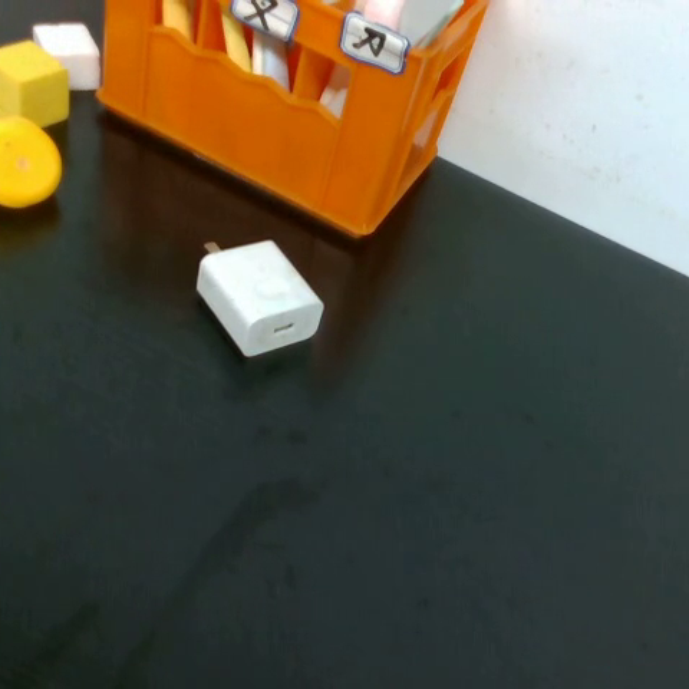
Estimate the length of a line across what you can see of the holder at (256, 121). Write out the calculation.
Physical size ≈ 21.0 cm
Edges: (125, 118), (445, 118)
Apparent size = 445 − 125 = 320 px
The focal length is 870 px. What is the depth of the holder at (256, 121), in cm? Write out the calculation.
Distance from the camera = focal length × physical size / apparent size = 870 × 21.0 / 320 = 57.1 cm
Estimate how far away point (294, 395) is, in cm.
45.8
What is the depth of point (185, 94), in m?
0.53
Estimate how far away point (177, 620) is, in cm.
36.0
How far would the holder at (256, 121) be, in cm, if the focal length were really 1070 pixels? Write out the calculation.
Distance from the camera = focal length × physical size / apparent size = 1070 × 21.0 / 320 = 70.2 cm
